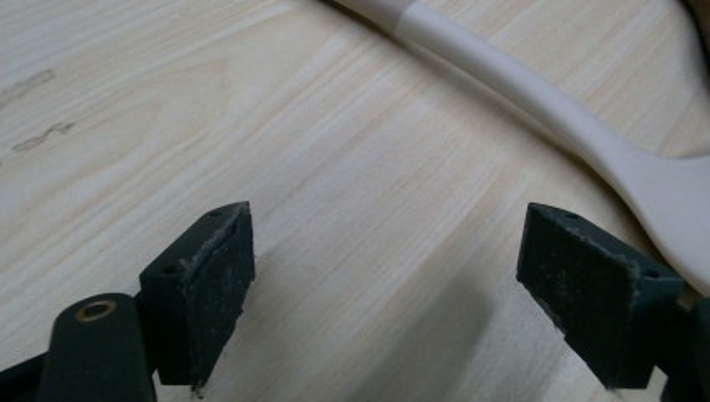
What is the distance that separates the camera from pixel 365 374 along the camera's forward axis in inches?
3.96

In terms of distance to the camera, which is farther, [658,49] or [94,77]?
[658,49]

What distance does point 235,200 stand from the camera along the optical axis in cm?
11.9

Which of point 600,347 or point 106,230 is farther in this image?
point 106,230

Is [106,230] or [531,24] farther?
[531,24]

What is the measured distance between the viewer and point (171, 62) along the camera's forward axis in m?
0.141

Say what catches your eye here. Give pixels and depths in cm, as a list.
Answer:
- cream ladle (586, 143): 13.0 cm

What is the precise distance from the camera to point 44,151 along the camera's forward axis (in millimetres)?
120

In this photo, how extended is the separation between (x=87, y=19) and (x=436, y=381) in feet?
0.613

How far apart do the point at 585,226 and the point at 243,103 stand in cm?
11.6

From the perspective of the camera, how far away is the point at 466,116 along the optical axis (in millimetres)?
141

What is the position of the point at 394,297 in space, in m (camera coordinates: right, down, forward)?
(0.012, 0.029, 0.110)

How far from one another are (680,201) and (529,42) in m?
0.088

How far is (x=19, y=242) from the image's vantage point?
0.351 feet

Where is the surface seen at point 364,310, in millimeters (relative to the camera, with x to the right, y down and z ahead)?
(3, 32, 108)

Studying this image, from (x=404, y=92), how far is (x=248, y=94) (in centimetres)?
6.0

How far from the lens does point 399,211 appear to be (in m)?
0.122

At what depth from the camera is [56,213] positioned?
0.112 meters
